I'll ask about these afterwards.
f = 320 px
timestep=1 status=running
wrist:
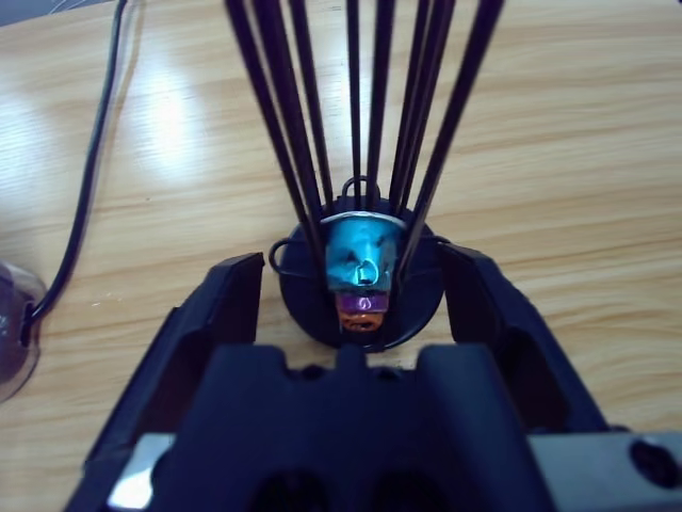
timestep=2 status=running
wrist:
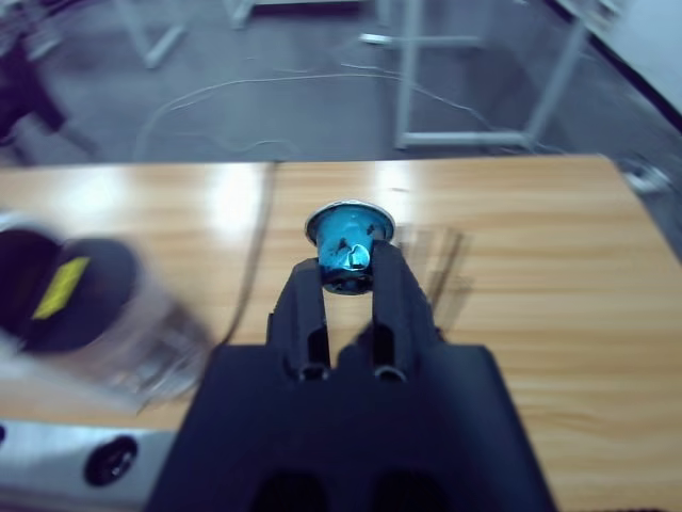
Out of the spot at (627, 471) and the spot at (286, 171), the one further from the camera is the spot at (286, 171).
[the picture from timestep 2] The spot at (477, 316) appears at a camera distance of 391 millimetres.
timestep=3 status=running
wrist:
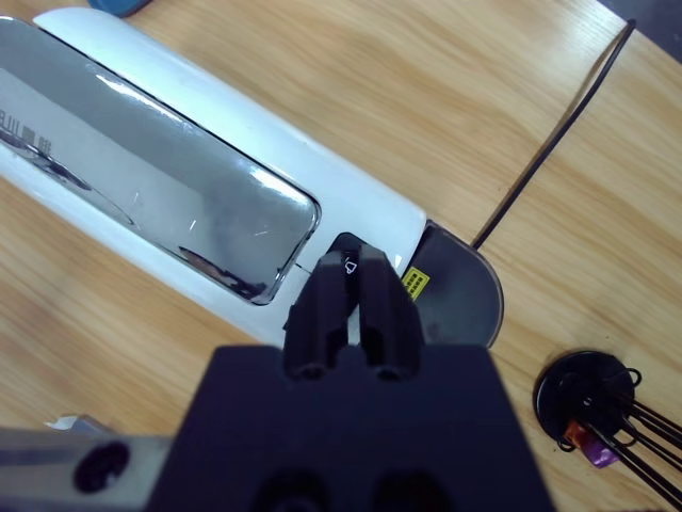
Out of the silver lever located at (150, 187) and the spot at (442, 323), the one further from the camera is the spot at (442, 323).
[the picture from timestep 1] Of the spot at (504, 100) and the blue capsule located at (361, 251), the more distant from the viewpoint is the spot at (504, 100).
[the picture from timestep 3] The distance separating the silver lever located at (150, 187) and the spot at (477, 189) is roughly 306 millimetres.
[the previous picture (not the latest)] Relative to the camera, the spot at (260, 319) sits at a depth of 396 millimetres.
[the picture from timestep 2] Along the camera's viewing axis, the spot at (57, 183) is 559 millimetres out.
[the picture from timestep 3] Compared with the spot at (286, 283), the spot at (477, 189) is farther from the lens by 211 millimetres.
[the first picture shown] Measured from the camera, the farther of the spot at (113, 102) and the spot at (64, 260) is the spot at (113, 102).
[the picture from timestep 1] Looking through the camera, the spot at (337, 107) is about 268 millimetres away.
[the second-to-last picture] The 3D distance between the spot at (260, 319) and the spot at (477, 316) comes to 270 millimetres.
